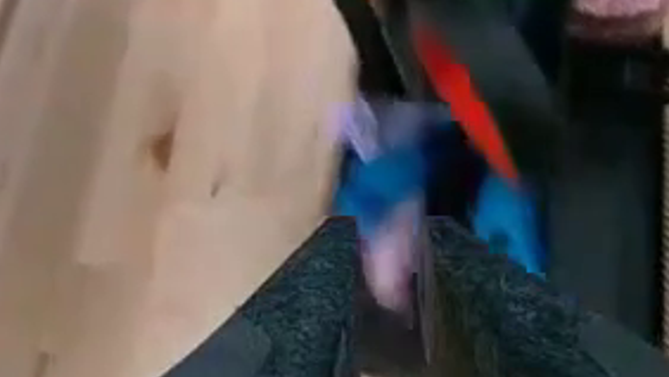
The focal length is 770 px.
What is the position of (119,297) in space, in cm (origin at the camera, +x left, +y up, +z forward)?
(10.9, -5.5, 39.4)

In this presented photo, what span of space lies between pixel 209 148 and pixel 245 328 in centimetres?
36.5

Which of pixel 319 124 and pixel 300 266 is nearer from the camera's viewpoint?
pixel 300 266

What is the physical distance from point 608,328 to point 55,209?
39.2cm

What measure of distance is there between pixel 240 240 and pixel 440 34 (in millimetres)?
251

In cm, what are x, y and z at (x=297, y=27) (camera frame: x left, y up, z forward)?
(2.3, 9.9, 46.4)

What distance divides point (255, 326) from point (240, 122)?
1.212ft

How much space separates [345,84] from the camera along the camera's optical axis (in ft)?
1.444

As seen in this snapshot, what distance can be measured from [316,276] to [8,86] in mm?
437

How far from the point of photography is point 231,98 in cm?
44.5

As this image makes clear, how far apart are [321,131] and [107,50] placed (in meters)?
0.151

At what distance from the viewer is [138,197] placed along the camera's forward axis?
42.1 cm

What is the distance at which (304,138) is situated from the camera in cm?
42.6

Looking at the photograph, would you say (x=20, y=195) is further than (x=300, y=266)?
Yes

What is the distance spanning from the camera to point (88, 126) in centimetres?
44.6

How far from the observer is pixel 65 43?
47.9cm

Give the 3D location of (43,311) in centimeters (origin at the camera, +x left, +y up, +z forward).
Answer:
(14.8, -6.2, 39.5)

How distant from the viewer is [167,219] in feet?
1.353

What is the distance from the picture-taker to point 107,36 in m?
0.477

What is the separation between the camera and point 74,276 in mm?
403
